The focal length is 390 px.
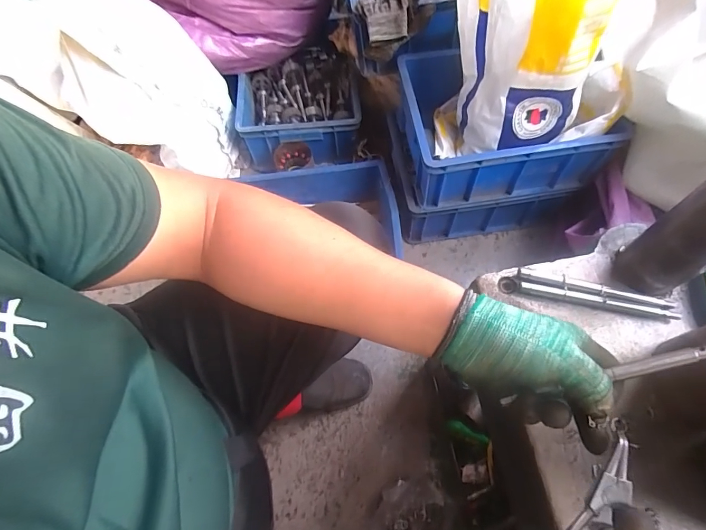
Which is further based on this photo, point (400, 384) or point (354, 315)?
point (400, 384)

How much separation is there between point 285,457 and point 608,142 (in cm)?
85.0

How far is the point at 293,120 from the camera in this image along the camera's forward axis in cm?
98.7

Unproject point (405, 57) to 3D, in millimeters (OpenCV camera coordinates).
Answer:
(112, -427, 826)

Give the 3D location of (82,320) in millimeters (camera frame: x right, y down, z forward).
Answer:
(-169, 36, 253)

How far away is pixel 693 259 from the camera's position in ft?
1.116

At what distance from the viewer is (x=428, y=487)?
0.648 m

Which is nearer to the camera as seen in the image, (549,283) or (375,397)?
(549,283)

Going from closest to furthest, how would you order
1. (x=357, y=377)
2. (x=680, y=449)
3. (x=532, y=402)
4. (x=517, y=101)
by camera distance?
1. (x=532, y=402)
2. (x=680, y=449)
3. (x=517, y=101)
4. (x=357, y=377)

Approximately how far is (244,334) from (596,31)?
65.0 centimetres

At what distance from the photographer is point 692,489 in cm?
31.7

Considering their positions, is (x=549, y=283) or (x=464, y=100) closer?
(x=549, y=283)

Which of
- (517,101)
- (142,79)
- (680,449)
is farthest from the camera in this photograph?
(142,79)

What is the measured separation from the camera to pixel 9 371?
0.670ft

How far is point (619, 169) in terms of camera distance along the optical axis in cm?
74.8

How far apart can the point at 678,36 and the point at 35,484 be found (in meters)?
0.931

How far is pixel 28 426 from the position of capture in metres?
0.207

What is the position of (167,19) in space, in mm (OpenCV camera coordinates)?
(-378, -502, 862)

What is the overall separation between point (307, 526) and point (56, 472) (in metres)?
0.616

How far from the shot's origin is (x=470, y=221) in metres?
0.887

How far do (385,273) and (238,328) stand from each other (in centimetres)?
18.7

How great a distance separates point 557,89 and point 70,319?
2.409 feet

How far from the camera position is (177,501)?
0.275 metres
